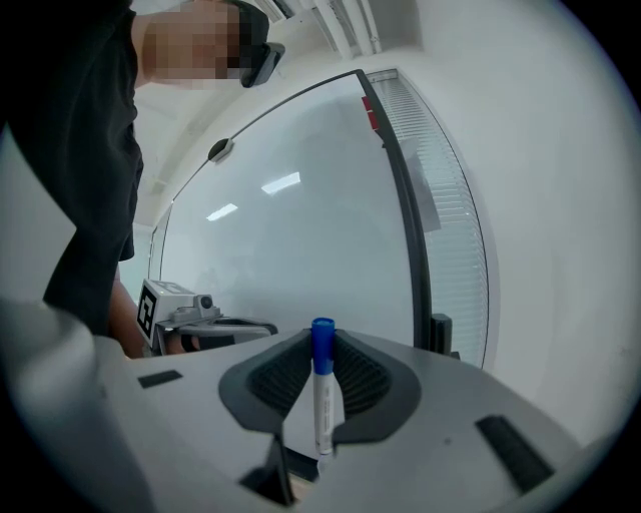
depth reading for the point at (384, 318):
17.4 centimeters.
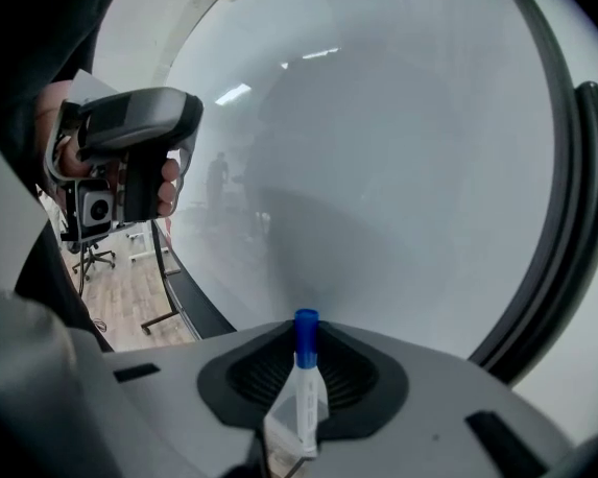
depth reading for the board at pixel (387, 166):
7.3 centimeters.
